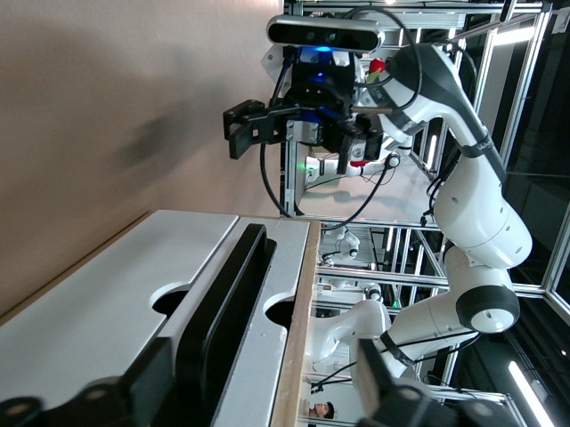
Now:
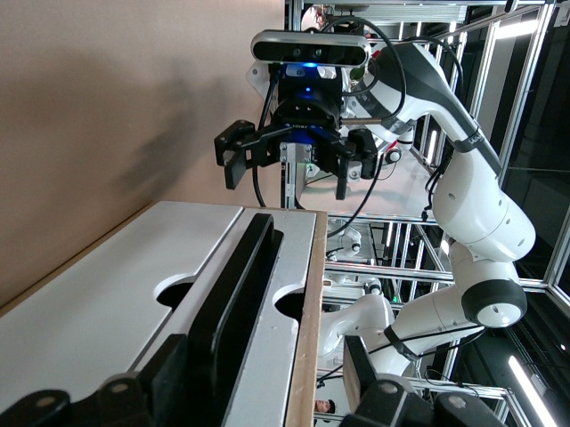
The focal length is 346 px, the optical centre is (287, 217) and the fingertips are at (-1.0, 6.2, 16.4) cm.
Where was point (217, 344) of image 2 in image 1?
[207, 351]
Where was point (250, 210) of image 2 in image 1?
[245, 219]
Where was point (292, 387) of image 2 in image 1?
[278, 392]
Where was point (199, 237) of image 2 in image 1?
[194, 246]
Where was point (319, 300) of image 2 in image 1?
[308, 308]
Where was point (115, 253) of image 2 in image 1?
[113, 262]
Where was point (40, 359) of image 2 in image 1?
[38, 366]
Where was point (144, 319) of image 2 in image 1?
[139, 327]
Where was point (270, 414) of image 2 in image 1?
[256, 417]
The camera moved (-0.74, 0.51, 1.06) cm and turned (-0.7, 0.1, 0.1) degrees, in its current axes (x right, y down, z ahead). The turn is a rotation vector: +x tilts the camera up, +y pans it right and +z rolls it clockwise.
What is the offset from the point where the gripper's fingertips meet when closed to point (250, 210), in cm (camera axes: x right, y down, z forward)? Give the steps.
Same point in image 1: (245, 219)
Lens distortion: small
Corrected for the turn = (245, 219) rotated by (0.7, -0.1, -0.1) degrees = (244, 215)
Disparity in x = 244 - 250 = -6 px, too small to triangulate
Estimated depth ≈ 38.1 cm
Right of the camera = (x - centre x) * depth / focal length = (250 - 287) * 38.1 / 346 = -4.1 cm
Down from the camera = (y - centre y) * depth / focal length = (210 - 217) * 38.1 / 346 = -0.8 cm
Offset = (right, down, depth) - fingertips = (-4.1, -0.8, 38.1) - (-1.0, 6.2, 16.4) = (-3.1, -7.0, 21.7) cm
Between the fingers? no
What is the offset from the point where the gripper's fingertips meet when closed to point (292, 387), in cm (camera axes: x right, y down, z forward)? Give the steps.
Same point in image 1: (278, 392)
Lens distortion: small
Corrected for the turn = (278, 392) rotated by (0.7, -0.1, -0.1) degrees = (278, 387)
Disparity in x = 278 - 292 = -14 px
Pixels from centre = 278 - 287 = -9 px
Depth = (focal length * move right - pixels from centre * move ahead) / disparity = (346 * (-0.74) - (-9) * 1.06) / (-14) = (-256.04 - (-9.54)) / (-14) = -246.5 / (-14) = 17.6 cm
Right of the camera = (x - centre x) * depth / focal length = (292 - 287) * 17.6 / 346 = 0.3 cm
Down from the camera = (y - centre y) * depth / focal length = (387 - 217) * 17.6 / 346 = 8.6 cm
Offset = (right, down, depth) - fingertips = (0.3, 8.6, 17.6) - (-1.0, 6.2, 16.4) = (1.3, 2.4, 1.2) cm
Between the fingers? no
